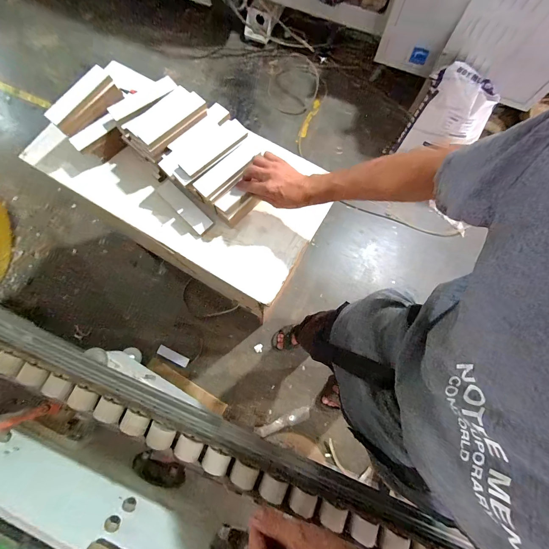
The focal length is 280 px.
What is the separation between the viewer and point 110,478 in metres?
0.489

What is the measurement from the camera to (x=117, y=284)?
1.310m

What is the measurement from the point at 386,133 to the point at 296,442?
1726mm

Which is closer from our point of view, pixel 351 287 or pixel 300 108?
pixel 351 287

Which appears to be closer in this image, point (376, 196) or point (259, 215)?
point (376, 196)

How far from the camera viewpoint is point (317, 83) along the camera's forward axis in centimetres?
167.9

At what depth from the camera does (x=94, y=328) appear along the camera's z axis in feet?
3.994

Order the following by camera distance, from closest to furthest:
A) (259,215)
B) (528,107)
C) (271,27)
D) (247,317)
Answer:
(259,215) → (247,317) → (528,107) → (271,27)

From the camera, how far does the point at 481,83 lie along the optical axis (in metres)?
1.249

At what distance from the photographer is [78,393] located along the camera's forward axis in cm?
38.5

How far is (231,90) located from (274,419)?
1.753m

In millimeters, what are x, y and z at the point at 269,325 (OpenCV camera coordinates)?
(-23, 237, 1290)

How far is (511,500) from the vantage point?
0.616 ft

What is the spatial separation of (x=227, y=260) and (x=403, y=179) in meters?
0.359

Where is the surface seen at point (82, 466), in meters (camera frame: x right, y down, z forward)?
(-0.336, 0.336, 0.486)

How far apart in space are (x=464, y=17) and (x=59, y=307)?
7.288 feet

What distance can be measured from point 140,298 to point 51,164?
0.742m

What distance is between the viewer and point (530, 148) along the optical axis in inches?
8.24

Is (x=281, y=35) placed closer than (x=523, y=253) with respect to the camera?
No

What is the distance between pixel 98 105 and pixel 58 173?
187 millimetres

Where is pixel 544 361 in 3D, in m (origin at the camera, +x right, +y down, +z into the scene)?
(0.163, 0.053, 0.168)

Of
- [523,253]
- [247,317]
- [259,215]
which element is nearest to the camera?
[523,253]

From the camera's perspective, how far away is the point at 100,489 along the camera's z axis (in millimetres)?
455
